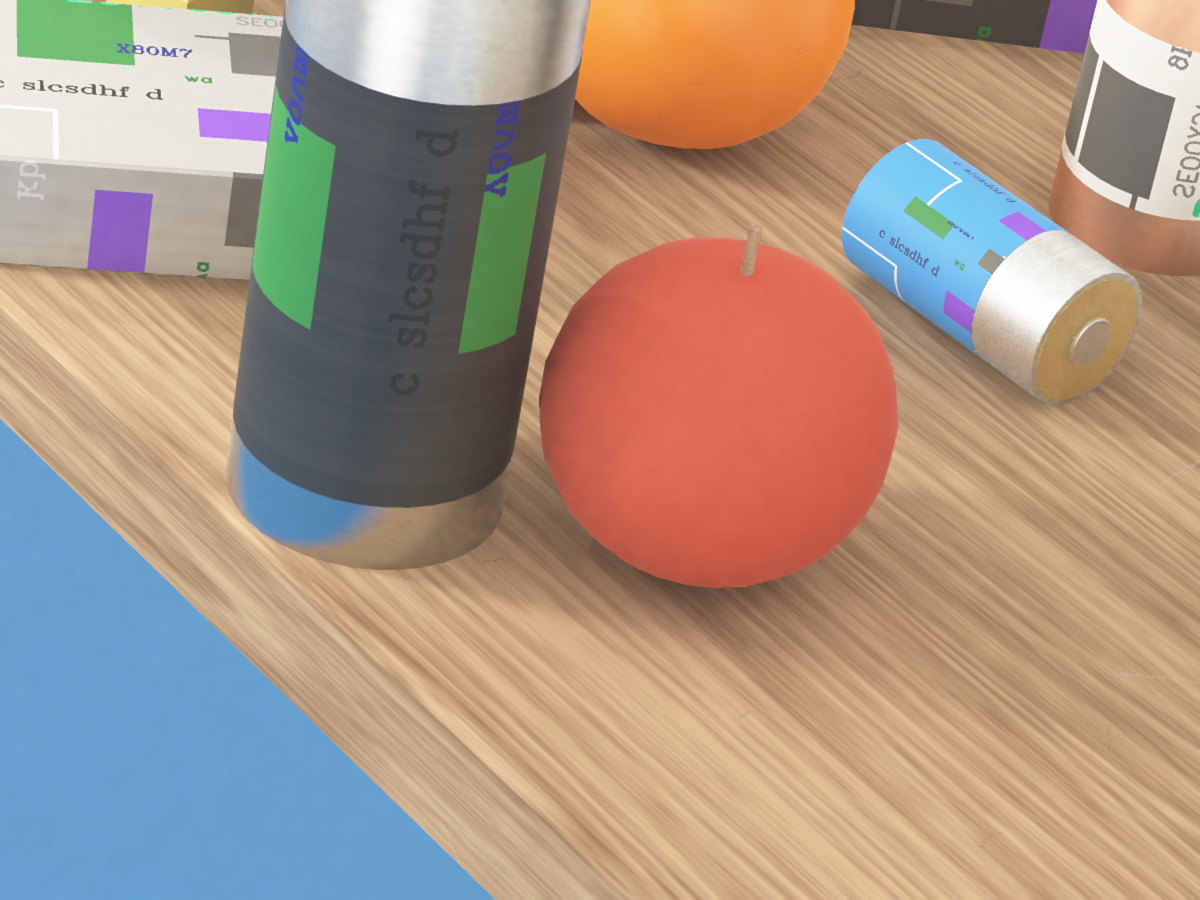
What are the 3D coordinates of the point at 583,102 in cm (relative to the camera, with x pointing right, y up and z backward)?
(-0.4, 7.9, -97.6)

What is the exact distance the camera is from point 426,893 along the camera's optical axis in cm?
196.0

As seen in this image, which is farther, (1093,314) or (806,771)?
(1093,314)

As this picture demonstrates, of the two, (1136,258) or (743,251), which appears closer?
(743,251)

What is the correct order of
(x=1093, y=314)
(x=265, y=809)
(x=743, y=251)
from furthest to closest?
(x=265, y=809), (x=1093, y=314), (x=743, y=251)

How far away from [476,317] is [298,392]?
3.8cm

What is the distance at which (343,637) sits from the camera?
0.823 meters

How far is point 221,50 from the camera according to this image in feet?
3.093

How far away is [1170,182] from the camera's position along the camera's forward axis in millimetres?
965

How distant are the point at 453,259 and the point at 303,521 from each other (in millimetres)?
67

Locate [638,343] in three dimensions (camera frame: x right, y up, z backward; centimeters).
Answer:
(0.7, 2.0, -81.5)

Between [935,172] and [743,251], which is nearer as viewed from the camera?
[743,251]

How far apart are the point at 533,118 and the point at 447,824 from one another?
0.441ft

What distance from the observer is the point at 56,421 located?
891mm

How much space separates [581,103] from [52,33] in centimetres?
12.3

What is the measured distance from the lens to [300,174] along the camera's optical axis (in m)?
0.798

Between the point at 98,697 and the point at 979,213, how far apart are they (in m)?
1.174

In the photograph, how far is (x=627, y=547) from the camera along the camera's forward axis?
0.828m

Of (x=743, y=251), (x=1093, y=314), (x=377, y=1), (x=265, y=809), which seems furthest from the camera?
(x=265, y=809)

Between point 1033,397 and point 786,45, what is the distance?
9.9 cm

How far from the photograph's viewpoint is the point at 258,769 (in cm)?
201.5

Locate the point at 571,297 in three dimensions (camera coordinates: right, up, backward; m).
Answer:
(-0.006, 0.033, -0.931)

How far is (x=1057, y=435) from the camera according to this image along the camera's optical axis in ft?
3.004
